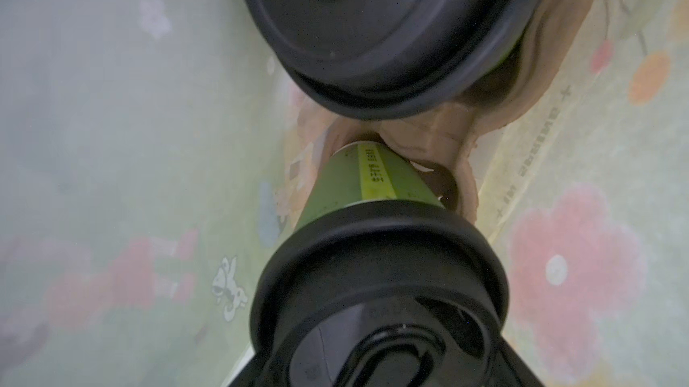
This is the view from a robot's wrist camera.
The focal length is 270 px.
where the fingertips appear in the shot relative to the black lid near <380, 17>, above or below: Below.
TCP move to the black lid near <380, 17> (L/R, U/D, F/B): Left: 0.0 cm, up: 9.2 cm and forward: 1.2 cm.
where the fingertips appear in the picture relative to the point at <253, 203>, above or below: Below.
